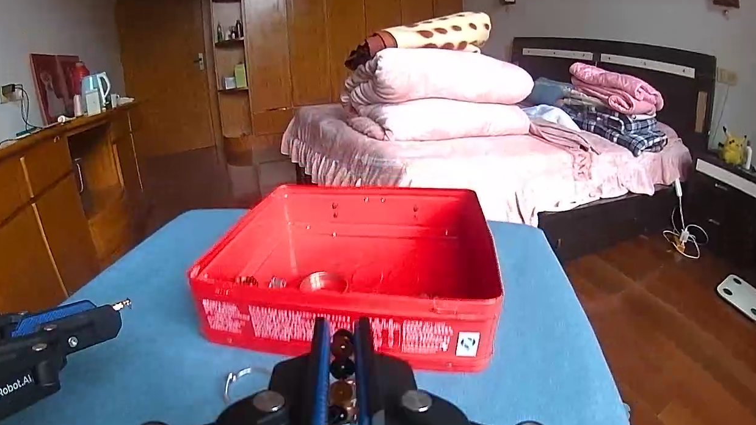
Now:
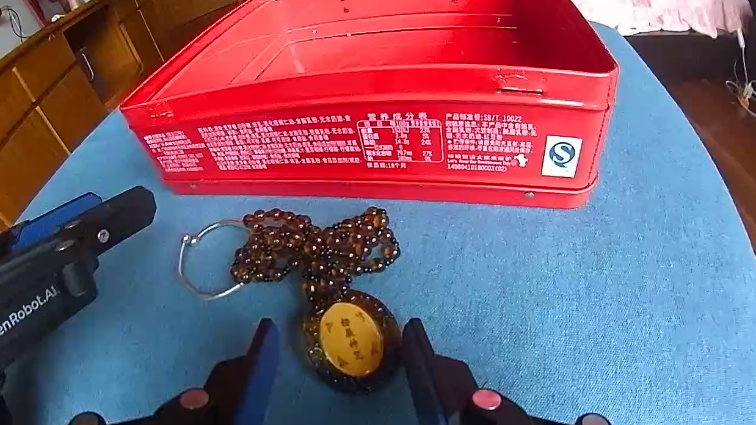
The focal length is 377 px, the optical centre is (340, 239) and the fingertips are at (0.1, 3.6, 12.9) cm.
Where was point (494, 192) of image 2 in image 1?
[428, 363]
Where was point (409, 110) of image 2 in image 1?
[383, 318]
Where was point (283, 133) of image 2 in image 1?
[306, 321]
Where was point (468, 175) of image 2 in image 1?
[413, 354]
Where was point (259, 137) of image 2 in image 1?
[290, 321]
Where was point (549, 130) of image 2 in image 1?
[460, 331]
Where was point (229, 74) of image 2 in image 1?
[248, 254]
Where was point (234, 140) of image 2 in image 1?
[272, 319]
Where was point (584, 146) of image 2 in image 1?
[481, 338]
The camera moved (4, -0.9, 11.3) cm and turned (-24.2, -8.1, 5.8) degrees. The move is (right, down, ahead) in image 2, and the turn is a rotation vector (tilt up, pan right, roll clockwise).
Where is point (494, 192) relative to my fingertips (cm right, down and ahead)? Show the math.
In image 1: (428, 363)
Lens distortion: small
With the camera's turn undone = (428, 363) rotated by (24.2, 8.1, -5.8) degrees = (486, 189)
Disparity in x = 486 - 494 = -8 px, too small to triangulate
Depth ≈ 15.4 cm
Right of the camera ≈ 6.7 cm
Down from the camera ≈ -2.1 cm
From the fingertips = (right, down, depth) - fingertips = (6.7, -2.1, 15.4) - (0.1, 3.6, 12.9) = (6.6, -5.7, 2.5) cm
If I closed now, would that point be between the fingertips? no
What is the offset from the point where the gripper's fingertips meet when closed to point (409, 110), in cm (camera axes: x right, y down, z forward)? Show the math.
In image 1: (383, 318)
Lens distortion: too large to triangulate
Depth ≈ 13.5 cm
Right of the camera ≈ 2.6 cm
Down from the camera ≈ -4.9 cm
From the fingertips = (right, down, depth) - fingertips = (2.6, -4.9, 13.5) - (0.1, 3.6, 12.9) = (2.5, -8.5, 0.6) cm
If I closed now, would that point be between the fingertips? no
